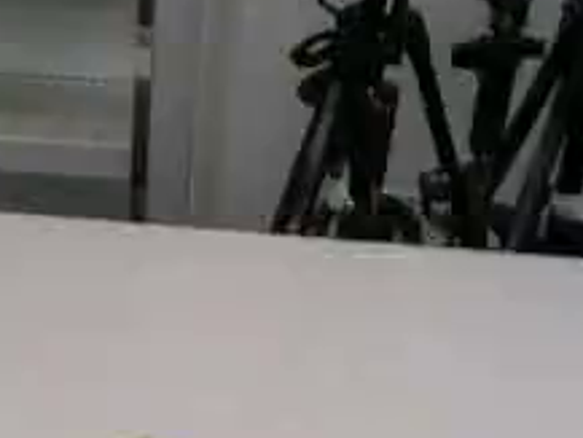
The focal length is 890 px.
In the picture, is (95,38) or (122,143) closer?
(122,143)

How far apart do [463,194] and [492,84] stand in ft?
0.424

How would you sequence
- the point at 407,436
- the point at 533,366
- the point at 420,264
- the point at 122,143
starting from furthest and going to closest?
the point at 122,143
the point at 420,264
the point at 533,366
the point at 407,436

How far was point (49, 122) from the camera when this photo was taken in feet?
3.603

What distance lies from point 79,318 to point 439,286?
0.682ft

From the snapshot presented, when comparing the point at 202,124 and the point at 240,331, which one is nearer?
the point at 240,331

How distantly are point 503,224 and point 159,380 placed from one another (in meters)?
0.838

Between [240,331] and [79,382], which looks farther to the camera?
[240,331]

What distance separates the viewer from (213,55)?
57.52 inches

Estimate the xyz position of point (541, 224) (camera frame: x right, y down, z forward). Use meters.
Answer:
(0.301, 0.012, 1.187)

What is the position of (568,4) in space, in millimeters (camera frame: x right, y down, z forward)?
(314, -246, 1166)

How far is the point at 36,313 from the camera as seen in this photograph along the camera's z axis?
0.431 meters

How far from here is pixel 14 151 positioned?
0.993 metres

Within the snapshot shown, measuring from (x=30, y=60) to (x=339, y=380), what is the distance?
107.4 centimetres

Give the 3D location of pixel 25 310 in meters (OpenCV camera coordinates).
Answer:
(-0.134, 0.045, 0.433)

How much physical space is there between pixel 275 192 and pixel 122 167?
566mm

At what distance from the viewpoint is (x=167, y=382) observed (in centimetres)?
37.7

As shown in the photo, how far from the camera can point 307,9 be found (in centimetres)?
146.1

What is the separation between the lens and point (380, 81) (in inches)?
40.67

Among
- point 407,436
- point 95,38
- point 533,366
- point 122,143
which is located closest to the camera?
point 407,436

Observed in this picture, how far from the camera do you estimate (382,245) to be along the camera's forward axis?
1.896 feet

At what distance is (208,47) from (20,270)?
39.98 inches

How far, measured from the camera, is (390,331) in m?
0.454
